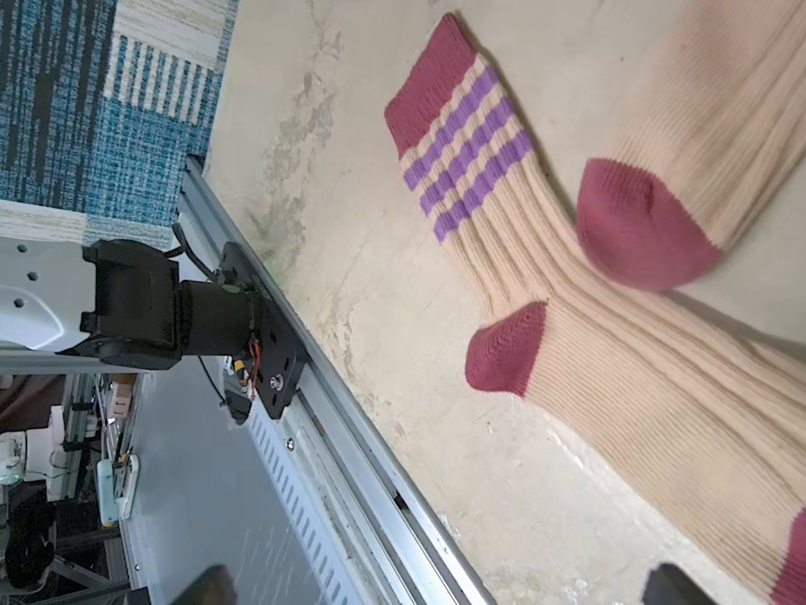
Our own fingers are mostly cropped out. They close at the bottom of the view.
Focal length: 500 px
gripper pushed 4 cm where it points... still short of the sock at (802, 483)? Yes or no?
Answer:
yes
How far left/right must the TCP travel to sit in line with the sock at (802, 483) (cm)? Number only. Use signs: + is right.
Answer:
11.6
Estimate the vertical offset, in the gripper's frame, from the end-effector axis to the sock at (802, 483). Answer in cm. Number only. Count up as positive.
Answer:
-2.8
